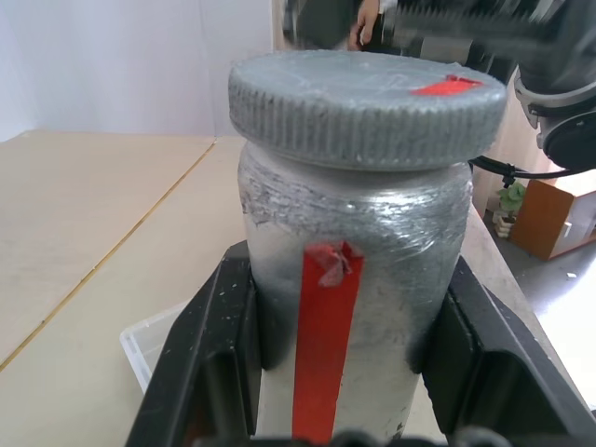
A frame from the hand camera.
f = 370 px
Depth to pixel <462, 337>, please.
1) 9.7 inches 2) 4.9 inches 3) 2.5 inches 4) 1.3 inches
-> 3)
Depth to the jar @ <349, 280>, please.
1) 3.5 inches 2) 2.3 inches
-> 2)
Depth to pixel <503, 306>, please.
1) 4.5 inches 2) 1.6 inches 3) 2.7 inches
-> 3)
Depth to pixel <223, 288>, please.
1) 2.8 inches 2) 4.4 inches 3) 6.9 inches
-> 1)
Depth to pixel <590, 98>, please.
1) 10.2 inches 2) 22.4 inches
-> 1)
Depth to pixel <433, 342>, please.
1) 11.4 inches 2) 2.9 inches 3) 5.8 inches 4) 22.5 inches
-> 2)
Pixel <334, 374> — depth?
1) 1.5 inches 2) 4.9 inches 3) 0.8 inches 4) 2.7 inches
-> 4)
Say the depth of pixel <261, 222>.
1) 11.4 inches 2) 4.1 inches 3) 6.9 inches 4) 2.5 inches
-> 4)
